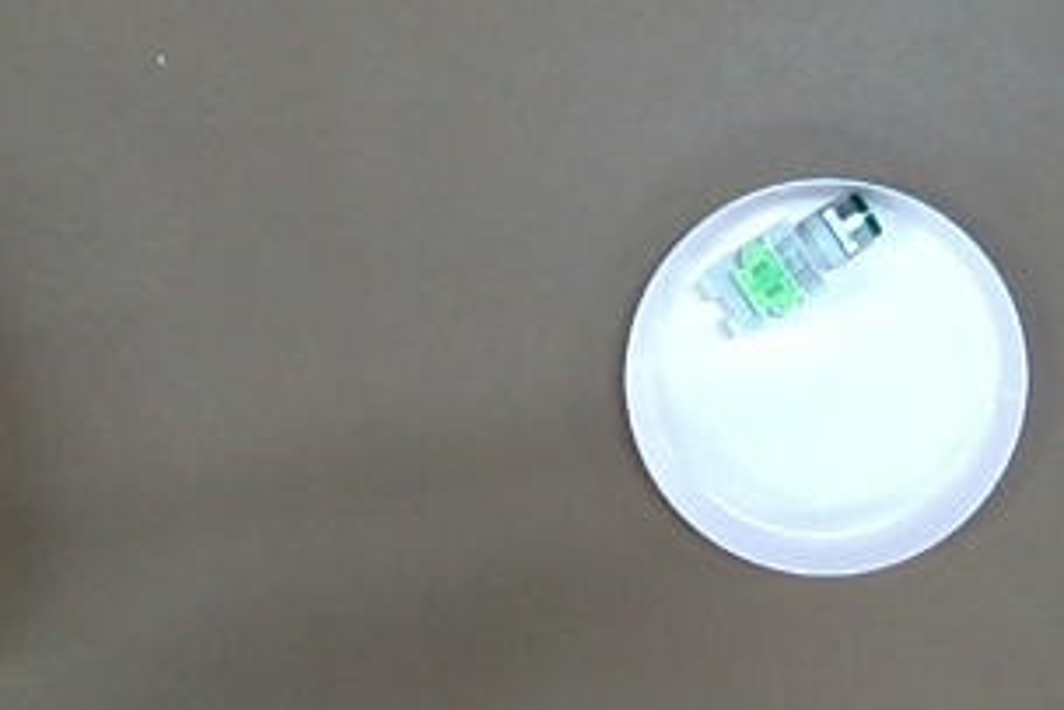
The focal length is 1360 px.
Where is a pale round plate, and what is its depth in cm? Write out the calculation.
Location: (834, 442)
Edges: (628, 377), (1027, 377)
Apparent size = 1027 - 628 = 399 px
Actual size: about 18.5 cm
Distance = focal length * actual size / apparent size = 1360 * 18.5 / 399 = 63.1 cm
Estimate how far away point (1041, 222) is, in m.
0.634
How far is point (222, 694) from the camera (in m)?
0.672
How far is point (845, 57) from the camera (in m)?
0.636
